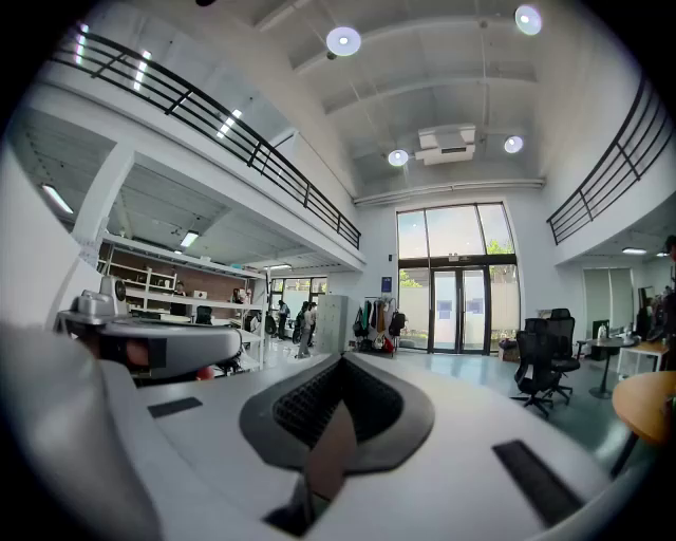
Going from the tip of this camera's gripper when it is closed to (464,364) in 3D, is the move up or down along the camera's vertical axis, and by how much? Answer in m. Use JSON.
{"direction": "down", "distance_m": 2.044}

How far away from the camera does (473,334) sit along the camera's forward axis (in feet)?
11.430

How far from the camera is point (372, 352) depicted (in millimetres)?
4156

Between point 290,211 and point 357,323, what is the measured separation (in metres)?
3.468

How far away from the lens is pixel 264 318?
2033mm

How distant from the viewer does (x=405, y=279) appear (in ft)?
15.409

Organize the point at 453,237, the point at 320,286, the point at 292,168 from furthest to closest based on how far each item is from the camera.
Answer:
the point at 320,286 → the point at 453,237 → the point at 292,168

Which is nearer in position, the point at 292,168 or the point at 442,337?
the point at 292,168

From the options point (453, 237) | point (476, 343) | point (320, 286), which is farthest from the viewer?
point (320, 286)

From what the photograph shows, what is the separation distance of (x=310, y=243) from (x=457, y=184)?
4.523 meters

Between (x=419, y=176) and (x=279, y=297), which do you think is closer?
(x=419, y=176)

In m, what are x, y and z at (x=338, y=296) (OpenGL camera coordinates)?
(-0.104, -0.685, -4.823)

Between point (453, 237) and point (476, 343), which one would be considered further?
point (453, 237)

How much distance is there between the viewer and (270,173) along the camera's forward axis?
2537mm

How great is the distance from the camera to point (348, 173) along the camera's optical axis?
15.052 ft

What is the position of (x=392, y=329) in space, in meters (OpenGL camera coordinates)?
(1.345, -1.472, -4.026)

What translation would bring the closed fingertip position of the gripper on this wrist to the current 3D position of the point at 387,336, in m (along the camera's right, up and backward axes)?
(1.263, -1.688, -4.078)

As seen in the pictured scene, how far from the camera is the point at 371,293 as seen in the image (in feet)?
15.766

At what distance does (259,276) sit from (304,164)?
2859 millimetres

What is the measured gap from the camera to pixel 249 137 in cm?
218.5

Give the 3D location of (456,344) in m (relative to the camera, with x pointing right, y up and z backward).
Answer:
(3.174, -1.963, -3.637)

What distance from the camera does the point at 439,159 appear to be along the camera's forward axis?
134.21 inches

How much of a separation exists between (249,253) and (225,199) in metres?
3.044

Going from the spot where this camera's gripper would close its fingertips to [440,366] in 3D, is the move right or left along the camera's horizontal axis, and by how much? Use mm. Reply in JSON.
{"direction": "right", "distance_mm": 2246}

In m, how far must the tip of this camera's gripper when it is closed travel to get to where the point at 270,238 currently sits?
3.816

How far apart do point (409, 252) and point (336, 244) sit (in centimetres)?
250.6

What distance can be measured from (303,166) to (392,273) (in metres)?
3.705
